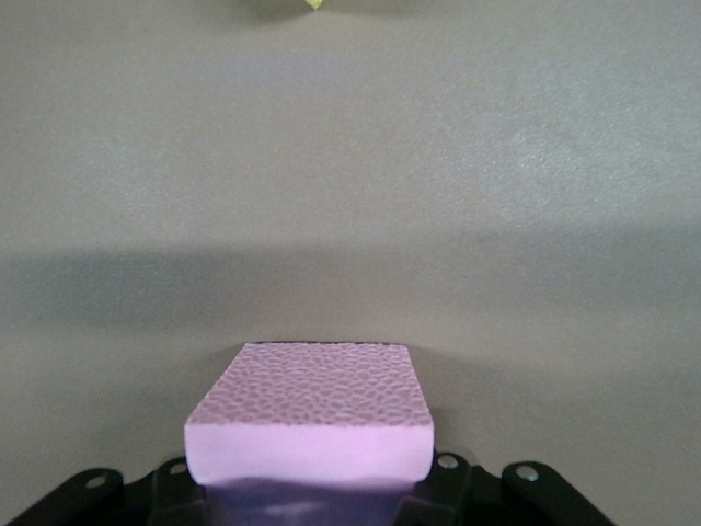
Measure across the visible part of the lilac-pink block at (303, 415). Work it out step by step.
Physical size ≈ 5.8 cm
Endpoints: (191, 415), (429, 415)
Size in the image = 429 - 191 = 238 px
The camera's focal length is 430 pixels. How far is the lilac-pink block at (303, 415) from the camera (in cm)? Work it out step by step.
Distance = focal length · physical size / size in the image = 430 · 5.8 / 238 = 10.5 cm
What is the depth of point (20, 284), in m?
0.16
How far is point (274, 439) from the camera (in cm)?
9.9
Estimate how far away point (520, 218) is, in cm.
15.4
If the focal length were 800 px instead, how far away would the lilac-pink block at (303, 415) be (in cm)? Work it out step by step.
Distance = focal length · physical size / size in the image = 800 · 5.8 / 238 = 19.5 cm
